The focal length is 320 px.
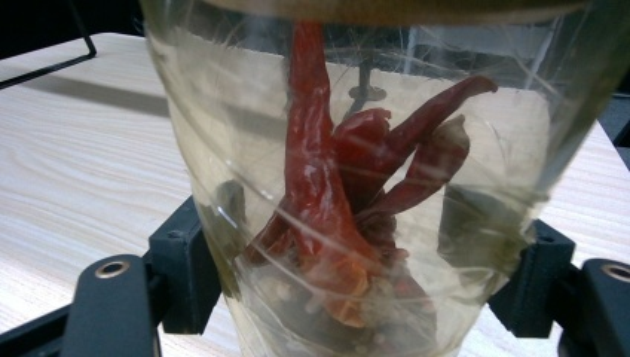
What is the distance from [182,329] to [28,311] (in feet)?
0.564

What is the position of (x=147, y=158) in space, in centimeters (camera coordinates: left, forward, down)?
(15.1, 29.1, -1.8)

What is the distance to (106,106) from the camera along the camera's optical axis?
14.57 inches

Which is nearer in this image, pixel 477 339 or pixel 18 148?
pixel 477 339

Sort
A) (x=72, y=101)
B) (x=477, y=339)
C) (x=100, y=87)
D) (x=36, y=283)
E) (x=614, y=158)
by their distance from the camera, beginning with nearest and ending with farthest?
(x=477, y=339) → (x=36, y=283) → (x=614, y=158) → (x=72, y=101) → (x=100, y=87)

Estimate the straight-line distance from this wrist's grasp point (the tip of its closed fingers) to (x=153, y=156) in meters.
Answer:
0.239

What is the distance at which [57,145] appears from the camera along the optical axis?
1.011ft

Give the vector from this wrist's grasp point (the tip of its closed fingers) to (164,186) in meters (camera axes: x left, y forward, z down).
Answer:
(0.130, 0.148, 0.000)

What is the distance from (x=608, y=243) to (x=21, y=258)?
15.21 inches

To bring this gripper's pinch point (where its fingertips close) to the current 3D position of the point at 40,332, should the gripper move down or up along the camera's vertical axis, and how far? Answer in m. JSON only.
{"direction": "down", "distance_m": 0.021}

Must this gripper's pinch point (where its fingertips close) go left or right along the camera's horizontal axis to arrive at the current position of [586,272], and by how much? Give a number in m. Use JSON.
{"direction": "right", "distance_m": 0.044}

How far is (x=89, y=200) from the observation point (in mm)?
248

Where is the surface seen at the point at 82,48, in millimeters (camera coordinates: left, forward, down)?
(391, 539, -218)

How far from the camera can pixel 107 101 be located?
0.379 metres

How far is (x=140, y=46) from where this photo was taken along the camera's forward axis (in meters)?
0.543

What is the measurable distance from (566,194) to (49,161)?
1.443 ft

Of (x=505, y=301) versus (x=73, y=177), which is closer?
(x=505, y=301)

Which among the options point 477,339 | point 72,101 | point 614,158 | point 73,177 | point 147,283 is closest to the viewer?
point 147,283

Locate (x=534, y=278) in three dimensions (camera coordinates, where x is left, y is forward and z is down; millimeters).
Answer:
(-48, 69, 22)

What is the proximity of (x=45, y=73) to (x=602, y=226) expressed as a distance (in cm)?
64.9

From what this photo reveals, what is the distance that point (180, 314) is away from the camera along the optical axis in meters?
0.071

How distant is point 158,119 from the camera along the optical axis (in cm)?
34.6

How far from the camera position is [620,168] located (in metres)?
0.282

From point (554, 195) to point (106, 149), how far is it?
1.285 feet

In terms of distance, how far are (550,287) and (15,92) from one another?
550 millimetres

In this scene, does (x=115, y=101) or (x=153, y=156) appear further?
(x=115, y=101)

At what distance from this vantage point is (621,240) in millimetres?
218
